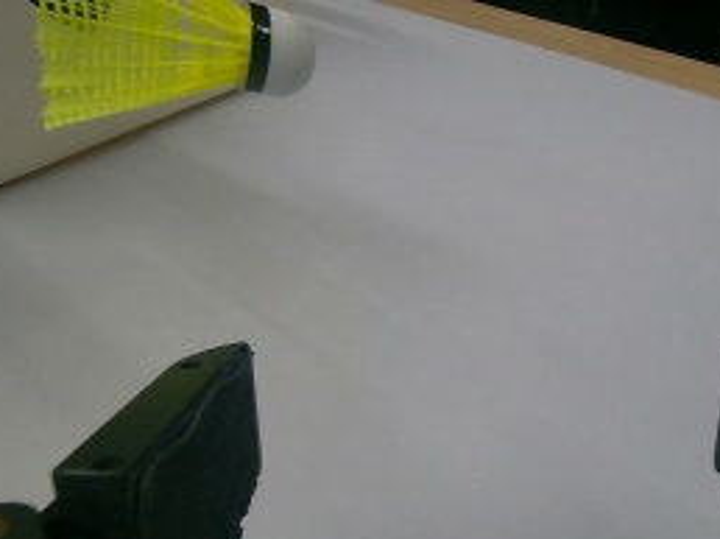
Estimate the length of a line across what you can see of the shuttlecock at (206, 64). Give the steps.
Actual span ≈ 7.6 cm
Endpoints: (43, 64), (313, 64)
Span in pixels = 313 − 43 = 270 px
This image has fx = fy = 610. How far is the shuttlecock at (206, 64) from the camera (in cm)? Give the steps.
Distance from the camera = focal length × actual span / span in pixels = 610 × 7.6 / 270 = 17.2 cm
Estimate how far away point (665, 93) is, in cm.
38.6
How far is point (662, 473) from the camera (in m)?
0.199
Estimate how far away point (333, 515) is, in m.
0.190
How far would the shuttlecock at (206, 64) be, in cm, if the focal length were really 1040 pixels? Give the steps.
Distance from the camera = focal length × actual span / span in pixels = 1040 × 7.6 / 270 = 29.3 cm
